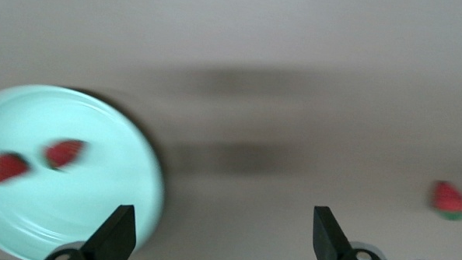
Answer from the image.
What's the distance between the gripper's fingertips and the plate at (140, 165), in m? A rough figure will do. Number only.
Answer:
0.17
